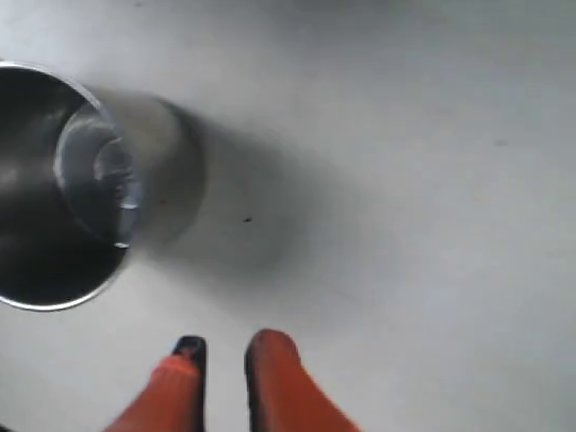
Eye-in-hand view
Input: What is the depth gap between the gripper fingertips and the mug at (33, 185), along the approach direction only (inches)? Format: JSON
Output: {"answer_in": 4.8}
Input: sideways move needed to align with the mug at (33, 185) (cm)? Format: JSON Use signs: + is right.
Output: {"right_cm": -8.6}
